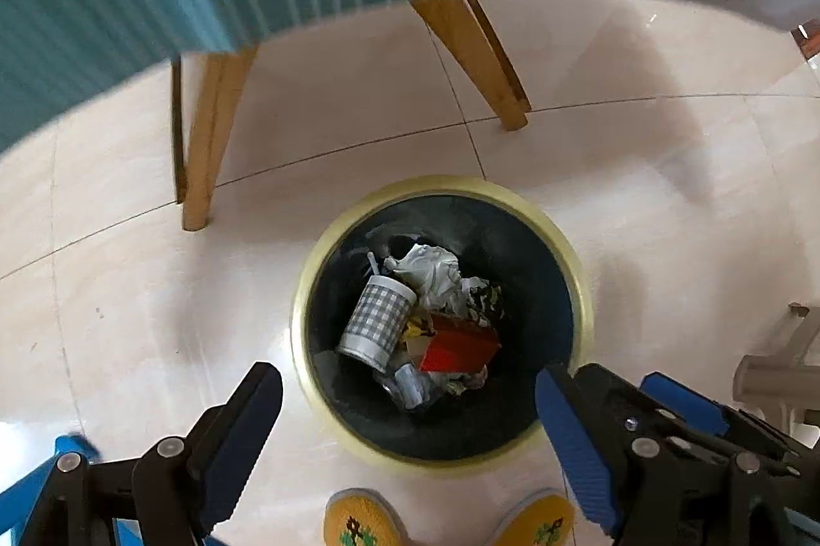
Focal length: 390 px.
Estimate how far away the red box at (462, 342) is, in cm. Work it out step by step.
Real span ≈ 5.9 cm
Edges: (454, 373), (467, 324)
Apparent span = sqrt((467 - 454)^2 + (373 - 324)^2) = 51 px
Distance from the camera = focal length * real span / apparent span = 390 * 5.9 / 51 = 45.1 cm
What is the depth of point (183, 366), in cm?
56.0
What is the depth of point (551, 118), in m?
0.651
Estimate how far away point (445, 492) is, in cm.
55.7
